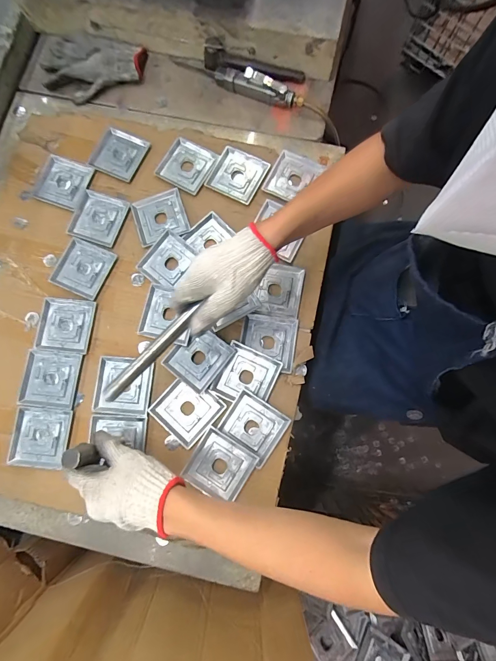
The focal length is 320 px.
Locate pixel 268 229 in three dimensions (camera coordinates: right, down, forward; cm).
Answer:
(2.4, -11.6, 37.1)

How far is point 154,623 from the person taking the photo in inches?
17.17

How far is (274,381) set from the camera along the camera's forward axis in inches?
19.55

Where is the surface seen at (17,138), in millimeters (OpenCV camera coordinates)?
(-438, -365, 628)

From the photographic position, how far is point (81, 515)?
48.1cm

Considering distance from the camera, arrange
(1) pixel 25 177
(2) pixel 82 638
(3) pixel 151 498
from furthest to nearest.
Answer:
1. (1) pixel 25 177
2. (2) pixel 82 638
3. (3) pixel 151 498

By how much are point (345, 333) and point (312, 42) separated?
49.6cm

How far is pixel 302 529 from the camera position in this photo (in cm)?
32.8

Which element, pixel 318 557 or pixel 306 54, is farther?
pixel 306 54

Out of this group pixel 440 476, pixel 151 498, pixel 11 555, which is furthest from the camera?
pixel 440 476

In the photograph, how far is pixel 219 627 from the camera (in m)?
0.43

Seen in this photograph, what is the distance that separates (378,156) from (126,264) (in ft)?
1.37

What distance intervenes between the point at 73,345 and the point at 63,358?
0.03 meters

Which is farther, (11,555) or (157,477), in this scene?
(11,555)

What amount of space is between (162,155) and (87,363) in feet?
1.31

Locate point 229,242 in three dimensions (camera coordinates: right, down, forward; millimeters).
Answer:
(-22, -103, 380)

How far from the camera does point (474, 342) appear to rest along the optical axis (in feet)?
0.92

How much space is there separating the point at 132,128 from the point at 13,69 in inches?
10.65

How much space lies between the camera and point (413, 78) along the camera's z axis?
1308 mm

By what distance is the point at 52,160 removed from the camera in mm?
608

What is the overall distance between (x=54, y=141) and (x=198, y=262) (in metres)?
0.48

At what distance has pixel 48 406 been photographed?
1.682ft
